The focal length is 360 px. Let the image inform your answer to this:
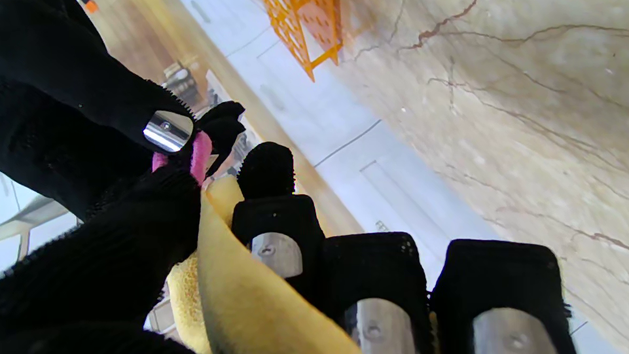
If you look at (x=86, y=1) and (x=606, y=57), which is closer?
(x=606, y=57)

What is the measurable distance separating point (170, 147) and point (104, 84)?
0.030 metres

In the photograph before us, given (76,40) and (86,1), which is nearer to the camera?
(76,40)

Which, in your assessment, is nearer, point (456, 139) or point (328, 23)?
point (456, 139)

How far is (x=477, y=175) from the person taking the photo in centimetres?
35.0

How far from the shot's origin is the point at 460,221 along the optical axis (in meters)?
0.439

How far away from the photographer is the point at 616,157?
7.11 inches

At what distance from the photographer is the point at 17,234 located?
705 mm

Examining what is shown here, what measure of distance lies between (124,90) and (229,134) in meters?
0.061

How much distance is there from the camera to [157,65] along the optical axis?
774 millimetres

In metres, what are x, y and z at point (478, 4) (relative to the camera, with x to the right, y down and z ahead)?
(0.090, -0.094, 0.200)

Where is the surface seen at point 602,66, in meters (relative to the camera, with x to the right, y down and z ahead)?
(0.124, -0.048, 0.156)

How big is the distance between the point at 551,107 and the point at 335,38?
0.293 meters

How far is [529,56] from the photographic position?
0.626 feet

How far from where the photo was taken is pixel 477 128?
29.0cm

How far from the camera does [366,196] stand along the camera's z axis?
0.497 m

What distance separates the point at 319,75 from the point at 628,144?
0.503 m

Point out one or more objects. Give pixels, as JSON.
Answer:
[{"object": "pink band", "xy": [201, 154]}, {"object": "cloth", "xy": [241, 308]}]
